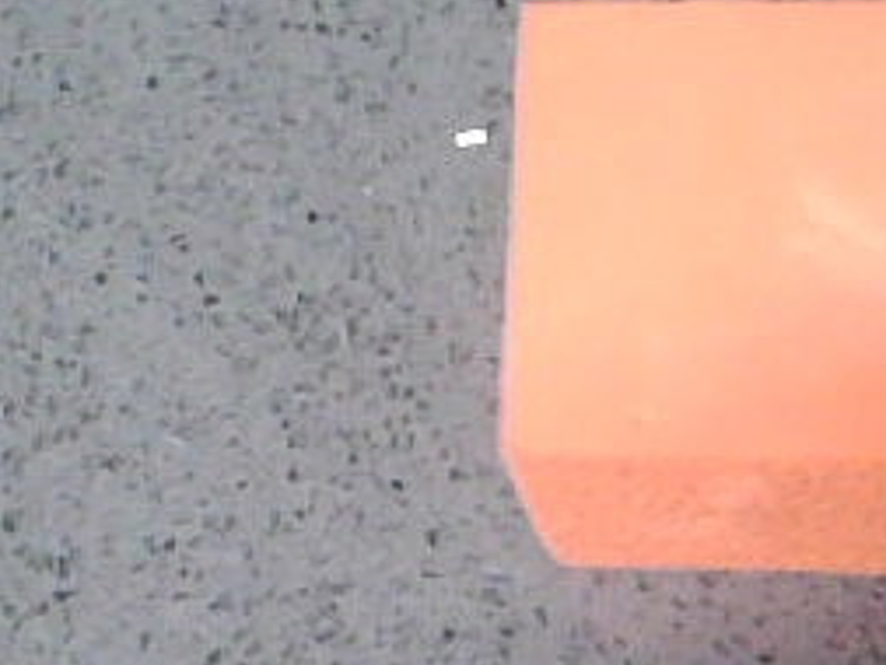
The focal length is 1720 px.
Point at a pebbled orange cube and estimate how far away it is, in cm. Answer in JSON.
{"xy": [751, 176], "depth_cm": 21.5}
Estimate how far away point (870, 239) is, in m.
0.212
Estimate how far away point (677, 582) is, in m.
0.261
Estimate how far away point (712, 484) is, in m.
0.214
